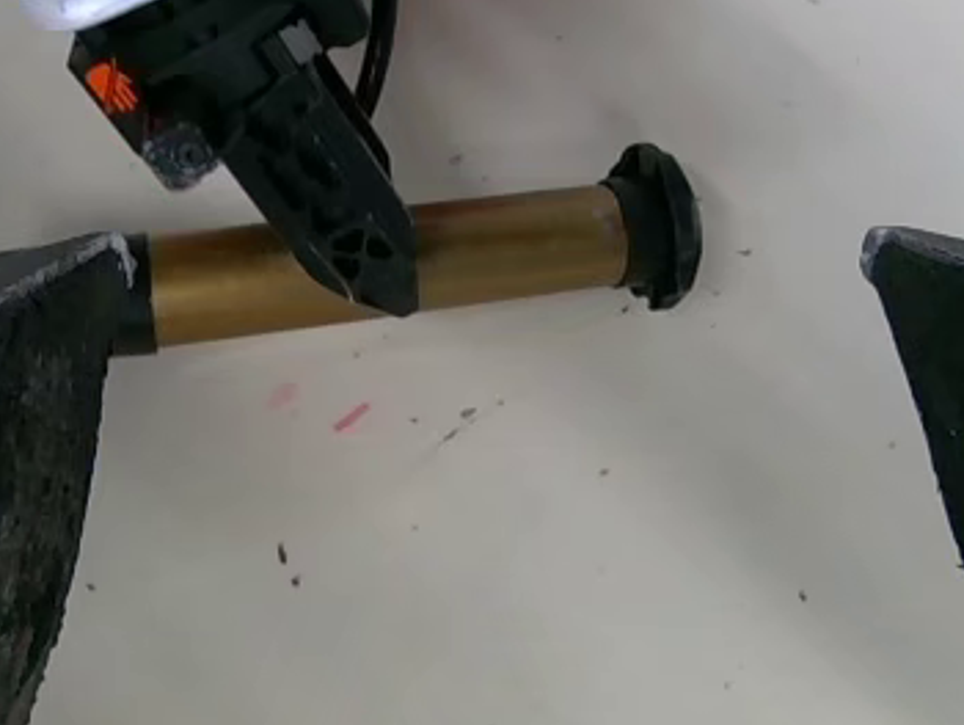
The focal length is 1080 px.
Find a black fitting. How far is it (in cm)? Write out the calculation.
Pixel: (648, 180)
Edge pixels: (641, 144), (672, 306)
Apparent span = √((672 − 641)² + (306 − 144)²) = 165 px
True span ≈ 4.7 cm
Distance from the camera = focal length × true span / apparent span = 1080 × 4.7 / 165 = 30.8 cm
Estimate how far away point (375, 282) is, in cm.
25.7
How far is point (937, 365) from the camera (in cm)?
9.0
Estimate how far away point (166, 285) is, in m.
0.26
